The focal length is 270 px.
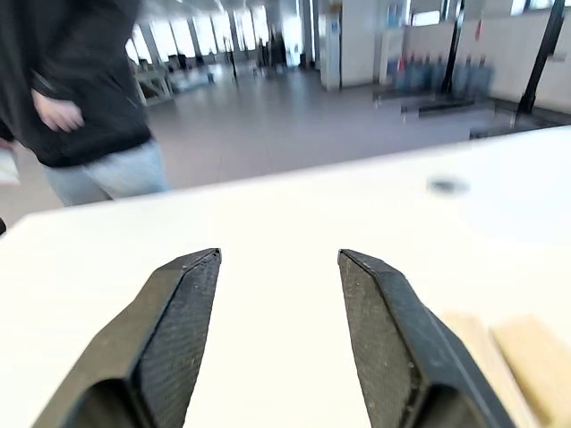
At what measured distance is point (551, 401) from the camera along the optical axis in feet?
0.435

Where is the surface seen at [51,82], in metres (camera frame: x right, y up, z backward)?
(-0.474, 0.265, -0.567)

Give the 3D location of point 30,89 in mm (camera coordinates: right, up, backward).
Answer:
(-536, 261, -585)

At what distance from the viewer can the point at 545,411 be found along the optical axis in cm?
13.1

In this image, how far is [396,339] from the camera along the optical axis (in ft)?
0.187

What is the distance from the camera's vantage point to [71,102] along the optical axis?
24.06 inches

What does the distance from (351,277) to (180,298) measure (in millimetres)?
50

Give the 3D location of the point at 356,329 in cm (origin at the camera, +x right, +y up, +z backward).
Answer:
(2.1, -3.4, -7.7)

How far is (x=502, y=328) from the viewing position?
17.4cm

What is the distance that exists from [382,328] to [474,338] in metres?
0.164

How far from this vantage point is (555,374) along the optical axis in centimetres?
14.3

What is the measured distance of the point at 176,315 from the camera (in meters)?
0.063

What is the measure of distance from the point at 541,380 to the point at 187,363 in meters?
0.191

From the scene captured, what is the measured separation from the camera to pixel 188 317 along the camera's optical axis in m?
0.069

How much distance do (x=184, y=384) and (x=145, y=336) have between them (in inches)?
0.83

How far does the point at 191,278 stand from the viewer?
0.071 metres

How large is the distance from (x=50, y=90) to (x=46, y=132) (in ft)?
0.405
